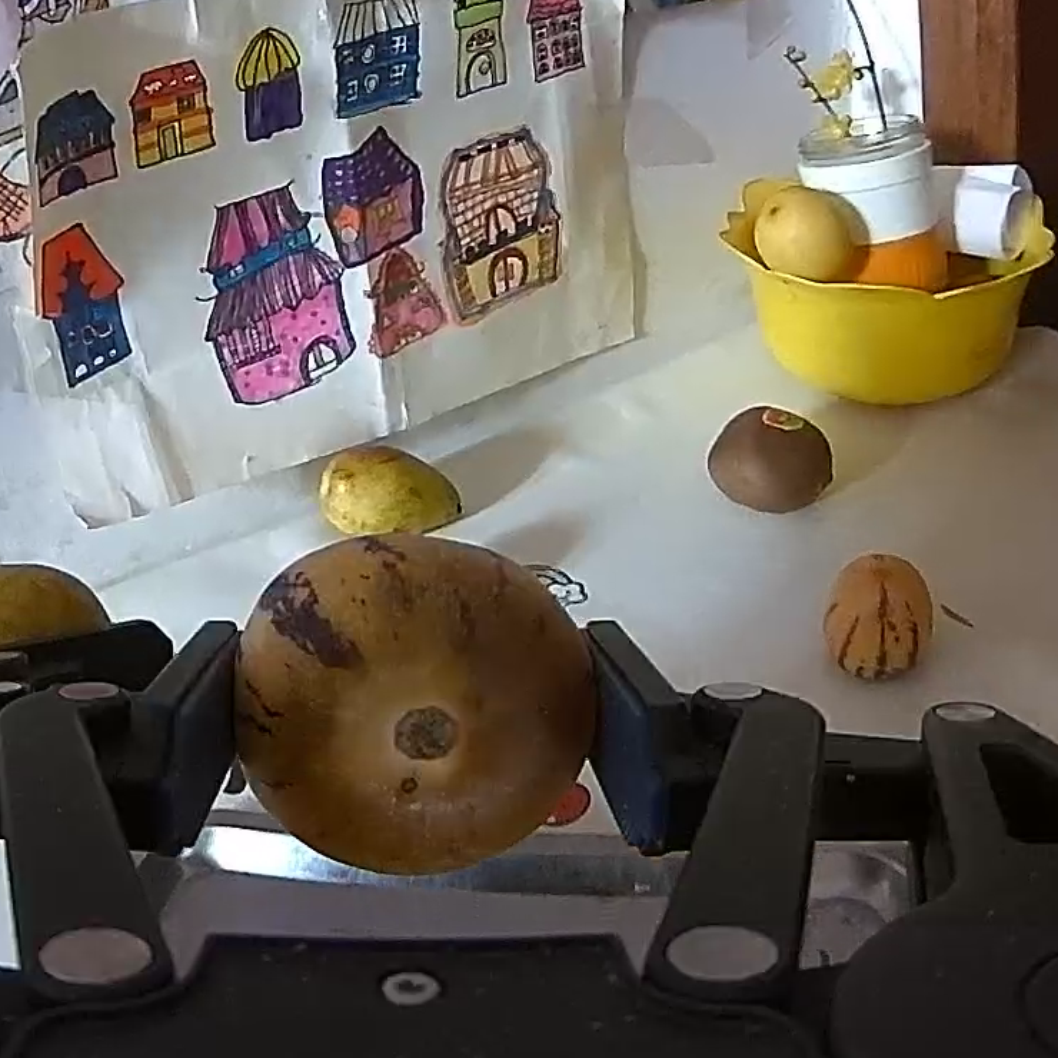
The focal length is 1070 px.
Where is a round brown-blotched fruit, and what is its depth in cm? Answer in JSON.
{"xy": [411, 692], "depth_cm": 11.3}
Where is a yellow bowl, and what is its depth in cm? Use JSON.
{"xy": [864, 343], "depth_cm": 56.9}
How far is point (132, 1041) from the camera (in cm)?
4.9
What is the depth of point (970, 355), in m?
0.57
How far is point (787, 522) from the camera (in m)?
0.53
